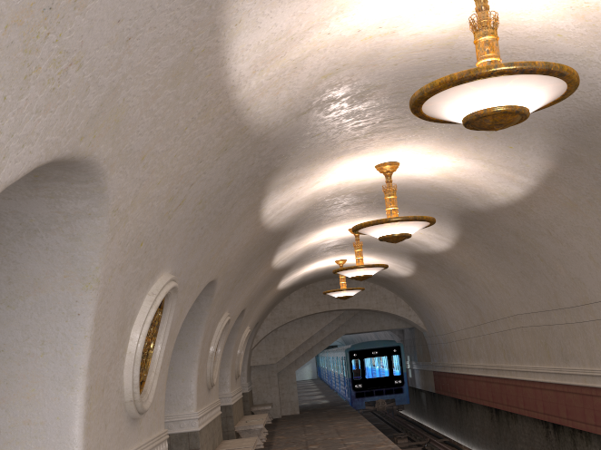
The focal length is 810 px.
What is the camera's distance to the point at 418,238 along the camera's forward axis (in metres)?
14.9

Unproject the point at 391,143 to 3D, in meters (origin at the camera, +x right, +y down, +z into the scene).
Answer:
(0.99, -0.88, 8.71)

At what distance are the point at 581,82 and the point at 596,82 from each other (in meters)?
0.12

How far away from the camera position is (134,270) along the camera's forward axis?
570 centimetres

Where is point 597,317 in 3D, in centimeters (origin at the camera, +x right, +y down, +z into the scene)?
(398, 124, 1050)

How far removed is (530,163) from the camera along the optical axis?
8.68 meters

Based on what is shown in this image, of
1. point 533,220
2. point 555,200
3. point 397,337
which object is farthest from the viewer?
point 397,337

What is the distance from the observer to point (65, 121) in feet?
11.1

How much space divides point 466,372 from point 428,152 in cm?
1151

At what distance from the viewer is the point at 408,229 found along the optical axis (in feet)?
30.7

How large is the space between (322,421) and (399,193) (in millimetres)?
11863

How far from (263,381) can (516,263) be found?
1400 cm

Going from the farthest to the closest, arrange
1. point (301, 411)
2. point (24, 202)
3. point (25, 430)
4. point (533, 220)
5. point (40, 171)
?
1. point (301, 411)
2. point (533, 220)
3. point (25, 430)
4. point (24, 202)
5. point (40, 171)

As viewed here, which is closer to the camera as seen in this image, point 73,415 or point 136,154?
point 136,154

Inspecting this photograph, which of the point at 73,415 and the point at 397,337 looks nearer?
the point at 73,415

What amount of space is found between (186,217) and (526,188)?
4742mm

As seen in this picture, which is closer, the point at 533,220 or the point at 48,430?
the point at 48,430

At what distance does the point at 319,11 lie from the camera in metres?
4.72

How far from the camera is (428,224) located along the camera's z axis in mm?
9565

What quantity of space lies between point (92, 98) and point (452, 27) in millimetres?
3042

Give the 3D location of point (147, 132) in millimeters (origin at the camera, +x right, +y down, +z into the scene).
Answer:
(-807, -486, 4373)

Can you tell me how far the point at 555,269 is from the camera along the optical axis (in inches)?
439

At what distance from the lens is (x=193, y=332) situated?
10.9m
